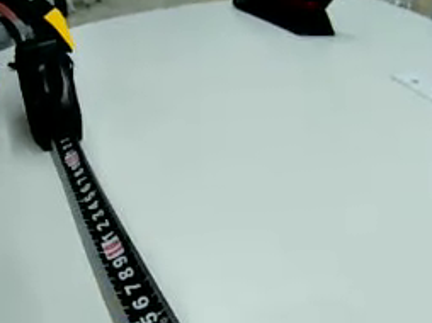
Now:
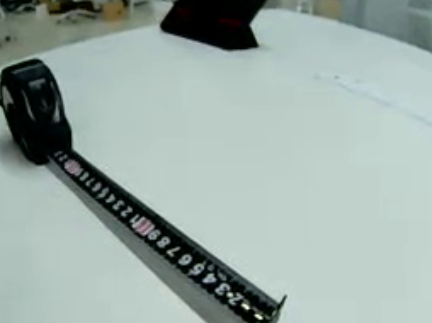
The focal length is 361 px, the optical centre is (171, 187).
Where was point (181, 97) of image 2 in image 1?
[224, 87]
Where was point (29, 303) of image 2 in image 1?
out of view
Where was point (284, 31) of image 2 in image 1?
[367, 22]
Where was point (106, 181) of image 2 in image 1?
[95, 182]
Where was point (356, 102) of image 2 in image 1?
[431, 119]
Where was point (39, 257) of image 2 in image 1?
[4, 260]
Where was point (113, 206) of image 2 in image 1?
[92, 215]
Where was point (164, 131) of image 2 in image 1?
[189, 127]
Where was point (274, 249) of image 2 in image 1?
[263, 308]
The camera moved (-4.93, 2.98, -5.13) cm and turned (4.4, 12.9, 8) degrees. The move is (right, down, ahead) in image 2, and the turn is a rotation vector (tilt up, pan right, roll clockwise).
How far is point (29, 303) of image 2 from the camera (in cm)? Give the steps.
Match in image 1: out of view, so can't triangulate
Depth by eye ≈ 19.2 cm
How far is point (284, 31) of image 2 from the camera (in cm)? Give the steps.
Match in image 1: (367, 22)
Lens distortion: too large to triangulate
Depth by eye ≈ 67.4 cm
